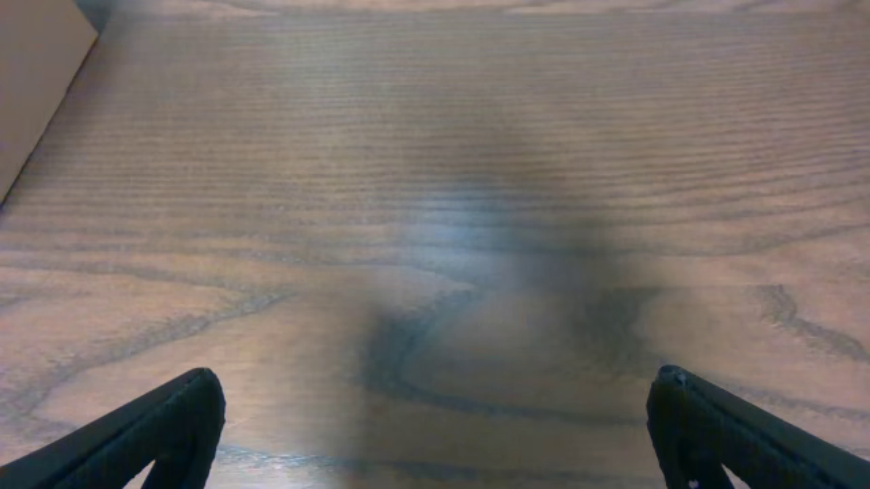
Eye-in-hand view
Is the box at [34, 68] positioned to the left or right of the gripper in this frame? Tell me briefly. left
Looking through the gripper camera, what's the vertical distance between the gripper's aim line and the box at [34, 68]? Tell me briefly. You need 6.0 centimetres up.
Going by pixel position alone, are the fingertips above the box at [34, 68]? No.
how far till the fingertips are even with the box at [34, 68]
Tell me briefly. It's 16.2 centimetres.
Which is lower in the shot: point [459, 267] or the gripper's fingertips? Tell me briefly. The gripper's fingertips are lower in the shot.
